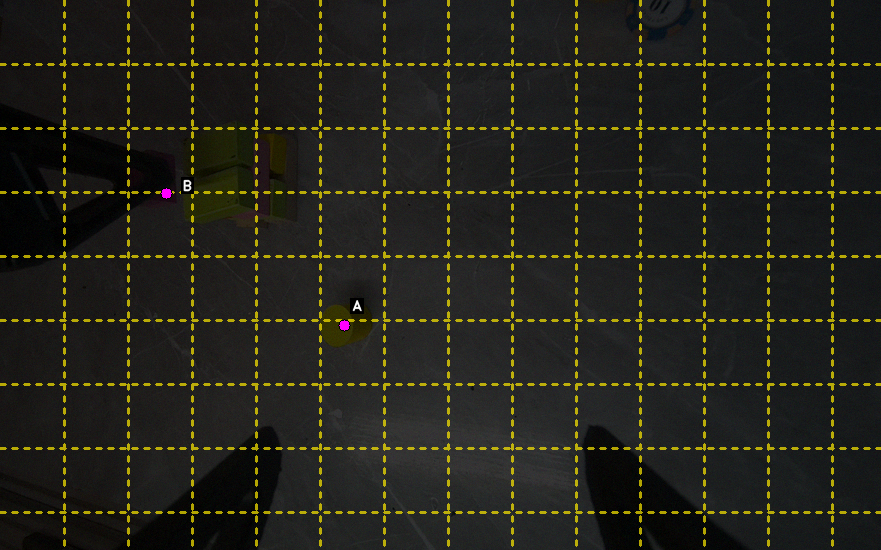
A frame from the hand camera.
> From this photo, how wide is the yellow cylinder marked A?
2.9 cm
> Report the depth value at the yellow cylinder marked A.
23.4 cm
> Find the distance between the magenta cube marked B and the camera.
20.7 cm
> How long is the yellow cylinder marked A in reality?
4.0 cm
